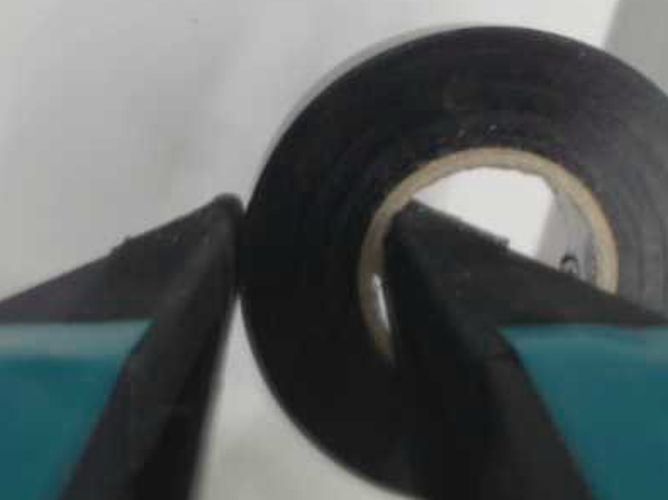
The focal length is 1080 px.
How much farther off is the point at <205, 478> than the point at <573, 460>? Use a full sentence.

From the viewpoint, the point at <205, 478> is farther than the point at <573, 460> by approximately 14 cm.

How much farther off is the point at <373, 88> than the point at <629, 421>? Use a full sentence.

From the viewpoint, the point at <373, 88> is farther than the point at <629, 421> by approximately 6 cm.

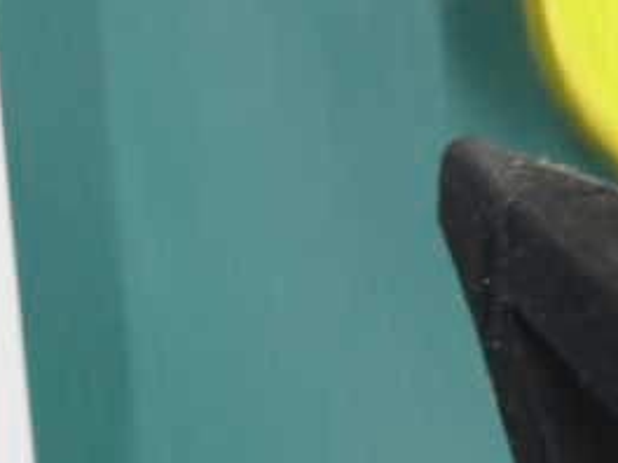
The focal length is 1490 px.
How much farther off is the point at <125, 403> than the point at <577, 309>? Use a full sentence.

From the viewpoint, the point at <125, 403> is farther than the point at <577, 309> by approximately 13 cm.

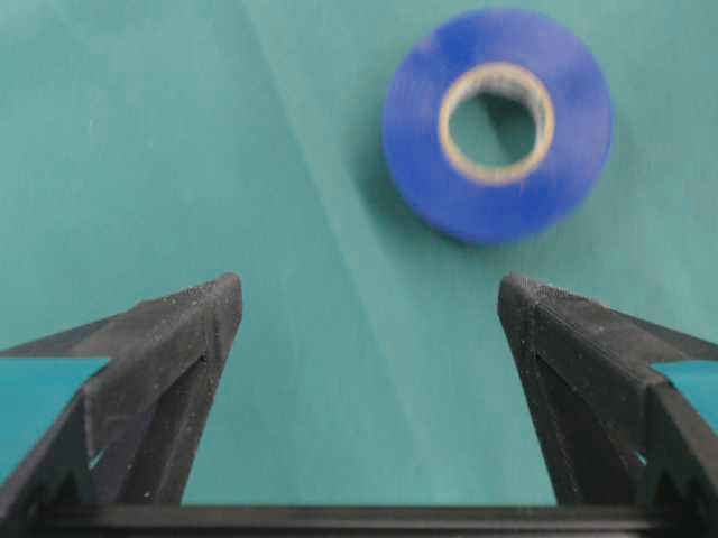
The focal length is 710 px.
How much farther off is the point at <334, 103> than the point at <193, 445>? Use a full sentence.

From the viewpoint, the point at <334, 103> is farther than the point at <193, 445> by approximately 12 cm.

